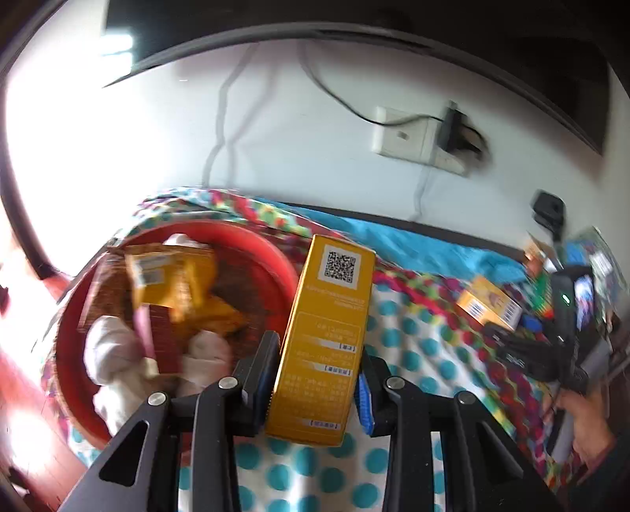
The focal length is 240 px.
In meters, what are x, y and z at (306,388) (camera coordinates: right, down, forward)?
(-0.002, 0.043, 0.082)

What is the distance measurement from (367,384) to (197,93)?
1.665ft

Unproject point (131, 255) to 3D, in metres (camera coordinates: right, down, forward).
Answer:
(-0.211, -0.020, 0.226)

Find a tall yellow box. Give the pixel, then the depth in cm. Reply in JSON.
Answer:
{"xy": [325, 338], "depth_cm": 9.0}

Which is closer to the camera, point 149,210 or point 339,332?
point 339,332

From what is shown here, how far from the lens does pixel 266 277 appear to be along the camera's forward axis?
0.305 m

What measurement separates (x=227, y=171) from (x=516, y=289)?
1.917 ft

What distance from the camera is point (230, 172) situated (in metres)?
0.435

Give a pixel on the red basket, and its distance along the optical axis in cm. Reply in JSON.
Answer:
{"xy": [271, 252], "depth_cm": 29.3}

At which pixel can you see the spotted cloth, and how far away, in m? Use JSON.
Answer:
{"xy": [413, 354], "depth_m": 0.231}

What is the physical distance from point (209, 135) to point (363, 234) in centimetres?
34.7

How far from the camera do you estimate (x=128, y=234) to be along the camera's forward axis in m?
0.332

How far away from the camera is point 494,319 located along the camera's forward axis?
23.7cm

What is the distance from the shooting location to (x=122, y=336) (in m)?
0.159

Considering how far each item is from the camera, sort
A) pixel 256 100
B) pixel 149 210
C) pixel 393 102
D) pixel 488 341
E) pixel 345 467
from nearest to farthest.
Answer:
pixel 345 467
pixel 488 341
pixel 393 102
pixel 256 100
pixel 149 210

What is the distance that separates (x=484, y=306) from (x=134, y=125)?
0.745 m

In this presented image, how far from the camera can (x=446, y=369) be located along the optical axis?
0.708ft

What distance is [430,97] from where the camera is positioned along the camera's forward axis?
27.8 centimetres

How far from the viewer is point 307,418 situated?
0.252 ft

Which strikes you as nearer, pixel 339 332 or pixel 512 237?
pixel 339 332
